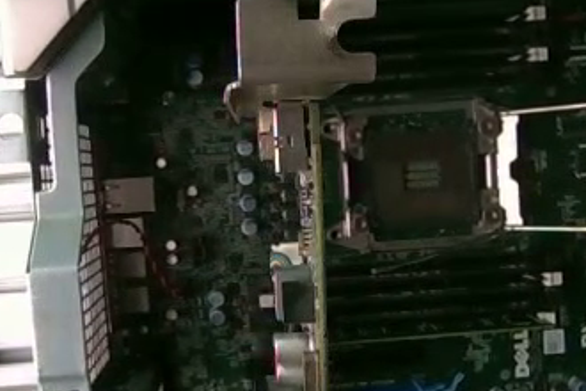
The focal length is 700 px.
Planning a pinch grasp on the CPU socket seen at (x=419, y=162): how wide is it?
Answer:
8.1 cm
Find the depth of the CPU socket seen at (x=419, y=162).
Answer:
36.7 cm
